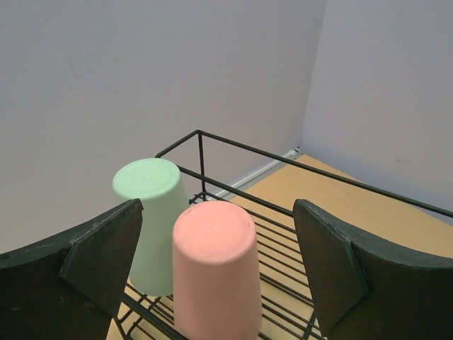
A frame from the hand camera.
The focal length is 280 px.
one word, left or right: which side of the dish rack near 288,307 is the green cup on in the picture? left
The green cup won't move. To reach it, does the dish rack near 288,307 go up or down in the image? up
Is the dish rack near 288,307 a place that the green cup reaches by moving closer to the camera or farther from the camera? farther
